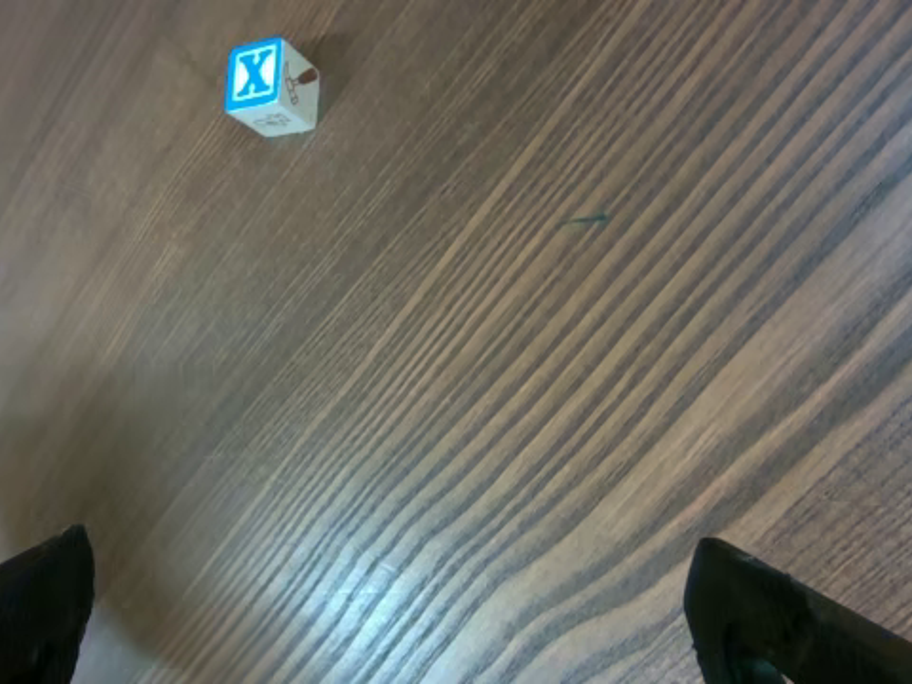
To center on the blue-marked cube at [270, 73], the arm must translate left.
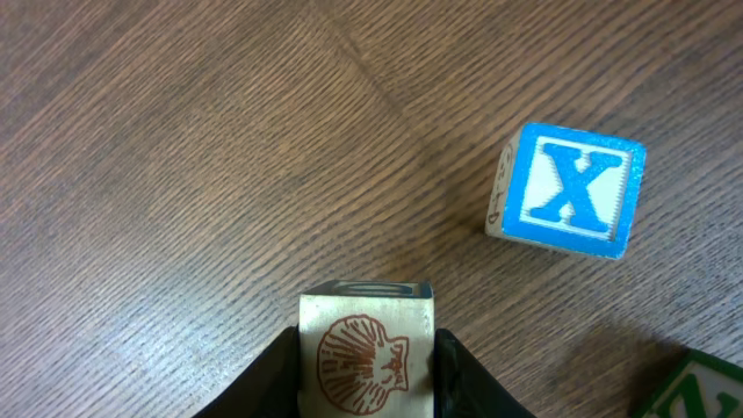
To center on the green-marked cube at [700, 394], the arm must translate right.
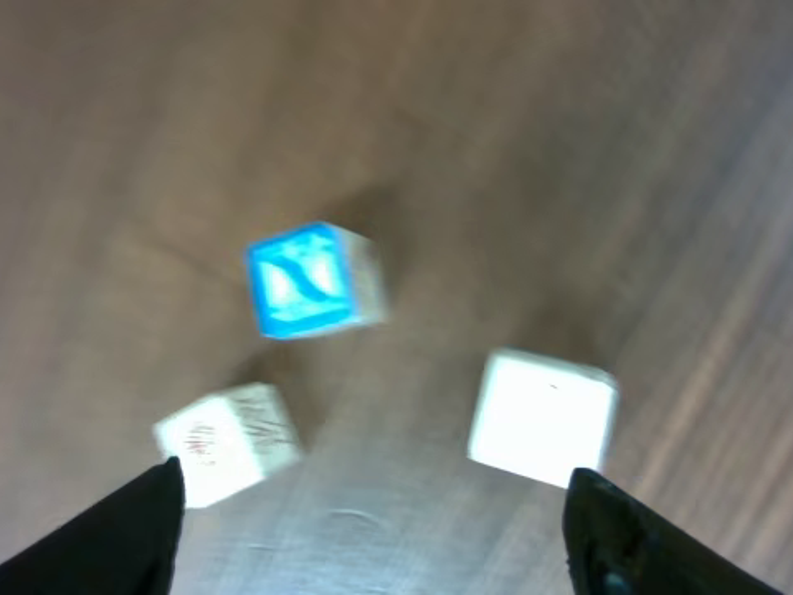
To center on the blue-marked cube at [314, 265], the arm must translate left.
